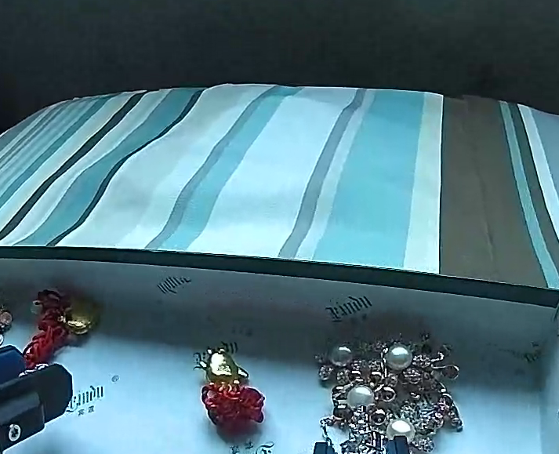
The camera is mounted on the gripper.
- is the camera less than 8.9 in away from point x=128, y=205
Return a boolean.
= false
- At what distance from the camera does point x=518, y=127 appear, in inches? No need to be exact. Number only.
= 14
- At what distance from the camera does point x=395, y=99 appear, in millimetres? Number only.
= 386
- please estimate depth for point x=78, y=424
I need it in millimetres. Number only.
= 169
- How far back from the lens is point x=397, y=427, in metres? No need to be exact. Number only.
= 0.14
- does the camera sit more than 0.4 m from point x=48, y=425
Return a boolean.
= false
